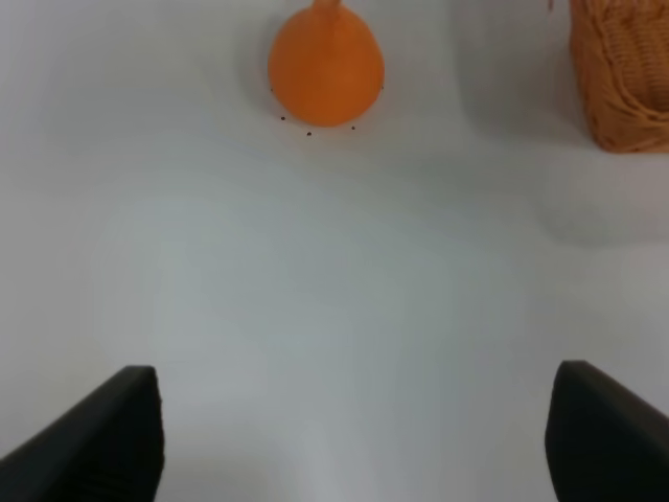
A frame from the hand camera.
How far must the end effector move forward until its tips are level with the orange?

33.6 centimeters.

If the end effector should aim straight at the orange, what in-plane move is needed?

1.0 centimeters to the left, 3.1 centimeters up.

